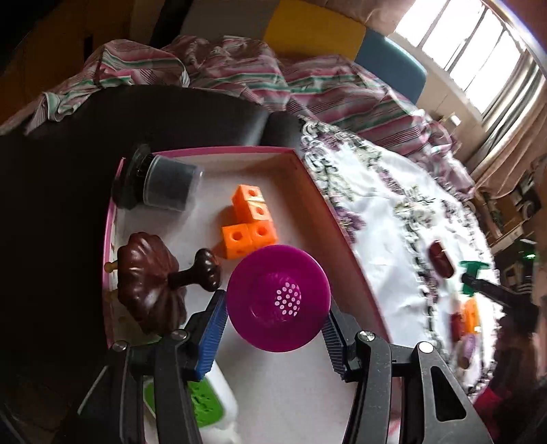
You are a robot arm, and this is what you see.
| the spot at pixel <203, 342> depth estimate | 2.8 inches |
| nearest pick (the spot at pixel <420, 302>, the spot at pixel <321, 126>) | The spot at pixel <420, 302> |
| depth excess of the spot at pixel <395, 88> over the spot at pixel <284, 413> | 20.6 inches |
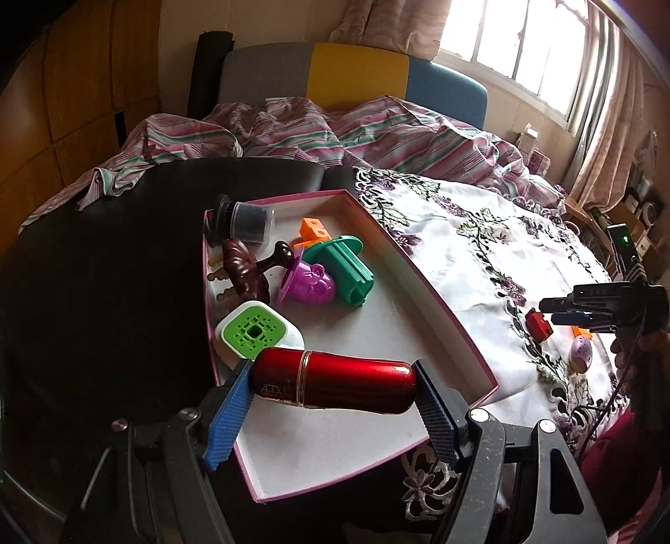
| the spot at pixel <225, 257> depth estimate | 7.2 inches |
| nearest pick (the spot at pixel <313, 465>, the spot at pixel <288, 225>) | The spot at pixel <313, 465> |
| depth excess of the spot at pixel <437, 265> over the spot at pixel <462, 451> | 9.7 inches |
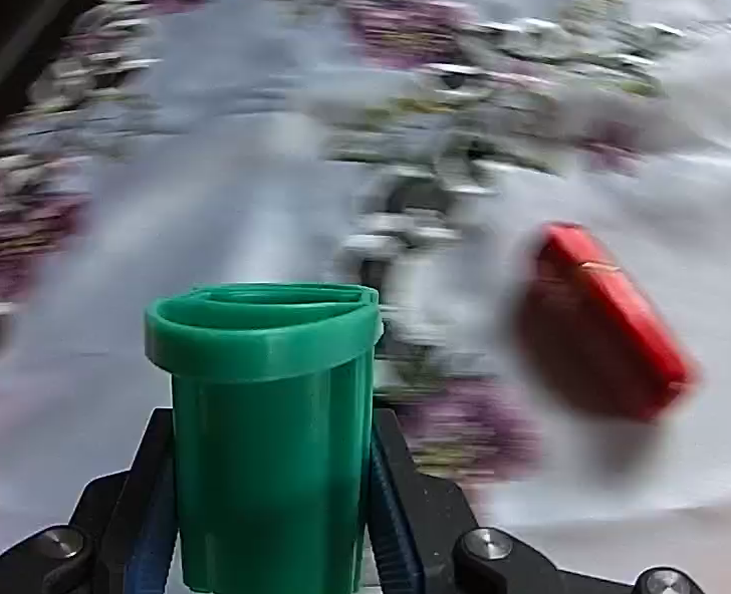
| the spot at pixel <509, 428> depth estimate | 7.4 inches |
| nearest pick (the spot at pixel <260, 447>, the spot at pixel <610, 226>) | The spot at pixel <260, 447> |
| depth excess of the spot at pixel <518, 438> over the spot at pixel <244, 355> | 4.0 inches |
